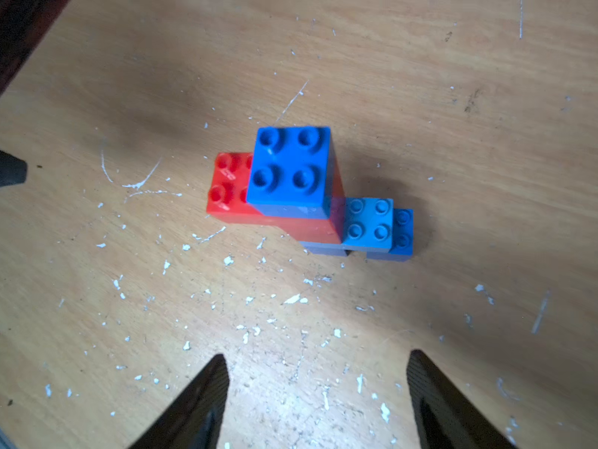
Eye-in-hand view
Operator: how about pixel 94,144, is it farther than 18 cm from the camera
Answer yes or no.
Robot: Yes
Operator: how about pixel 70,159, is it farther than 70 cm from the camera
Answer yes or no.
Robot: No
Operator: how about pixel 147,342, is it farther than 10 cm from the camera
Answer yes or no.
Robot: Yes
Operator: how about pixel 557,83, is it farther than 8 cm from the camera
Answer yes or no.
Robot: Yes
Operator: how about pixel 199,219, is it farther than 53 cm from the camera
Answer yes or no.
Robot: No
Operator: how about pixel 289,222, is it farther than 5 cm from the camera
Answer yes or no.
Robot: Yes
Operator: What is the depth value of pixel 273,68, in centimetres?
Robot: About 28.6 cm
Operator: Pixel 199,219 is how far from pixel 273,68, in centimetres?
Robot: About 17.7 cm
